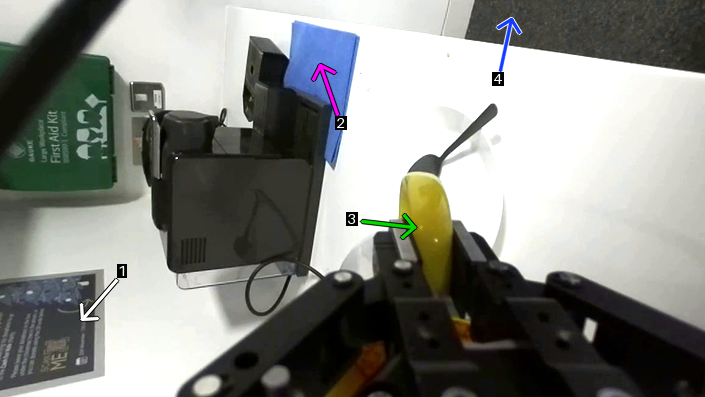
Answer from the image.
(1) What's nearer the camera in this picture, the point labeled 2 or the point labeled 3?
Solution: The point labeled 3 is nearer the lens.
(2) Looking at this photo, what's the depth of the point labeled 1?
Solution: It's 29.6 inches away.
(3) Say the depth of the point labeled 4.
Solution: Close to 56.5 inches.
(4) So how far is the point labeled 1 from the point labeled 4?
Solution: About 59.0 inches, straight-line.
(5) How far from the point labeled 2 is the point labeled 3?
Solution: Looks like 22.4 inches.
